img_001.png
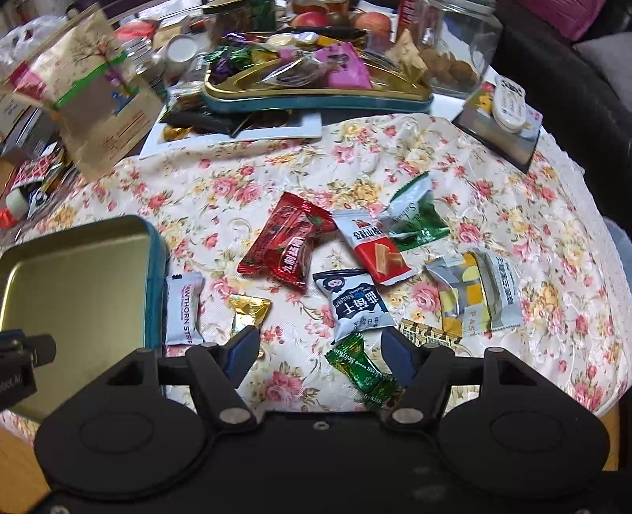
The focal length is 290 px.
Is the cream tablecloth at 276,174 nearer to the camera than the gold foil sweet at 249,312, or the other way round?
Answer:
Comparing how far the gold foil sweet at 249,312 and the cream tablecloth at 276,174 are from the camera, the nearer is the gold foil sweet.
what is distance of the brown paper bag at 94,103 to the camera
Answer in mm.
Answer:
In camera coordinates, the brown paper bag at 94,103 has a depth of 251 mm.
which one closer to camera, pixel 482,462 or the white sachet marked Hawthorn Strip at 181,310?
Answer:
Of pixel 482,462 and the white sachet marked Hawthorn Strip at 181,310, the lower depth value goes to pixel 482,462.
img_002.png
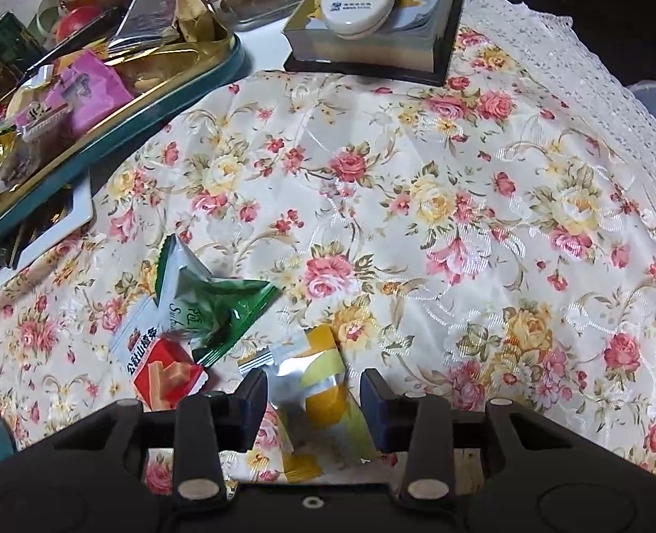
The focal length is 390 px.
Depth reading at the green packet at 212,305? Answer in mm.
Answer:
The green packet at 212,305 appears at a camera distance of 201 mm.
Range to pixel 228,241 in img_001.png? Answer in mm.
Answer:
Measured from the camera, pixel 228,241 in img_001.png is 266 mm away.
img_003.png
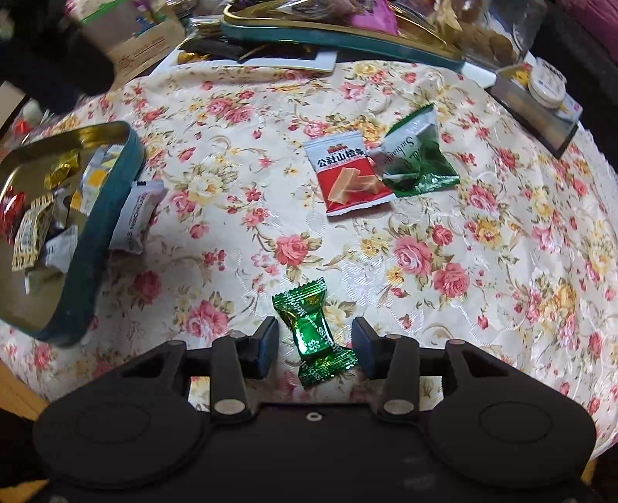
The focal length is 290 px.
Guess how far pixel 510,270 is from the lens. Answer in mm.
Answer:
In this image, the depth of pixel 510,270 is roughly 182 mm.
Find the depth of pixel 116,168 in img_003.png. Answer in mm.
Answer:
Pixel 116,168 in img_003.png sits 184 mm from the camera.
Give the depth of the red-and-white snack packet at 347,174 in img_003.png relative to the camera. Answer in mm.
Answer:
Seen from the camera, the red-and-white snack packet at 347,174 in img_003.png lies at a depth of 199 mm.
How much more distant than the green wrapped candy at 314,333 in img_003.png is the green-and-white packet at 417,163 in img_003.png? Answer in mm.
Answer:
Subtracting the depth of the green wrapped candy at 314,333 in img_003.png from that of the green-and-white packet at 417,163 in img_003.png gives 26 mm.
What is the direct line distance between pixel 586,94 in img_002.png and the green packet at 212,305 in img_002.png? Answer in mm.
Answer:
The real-world distance between pixel 586,94 in img_002.png and the green packet at 212,305 in img_002.png is approximately 291 mm.
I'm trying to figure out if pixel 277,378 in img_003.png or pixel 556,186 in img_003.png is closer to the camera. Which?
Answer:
Between pixel 277,378 in img_003.png and pixel 556,186 in img_003.png, the one more in the foreground is pixel 277,378 in img_003.png.
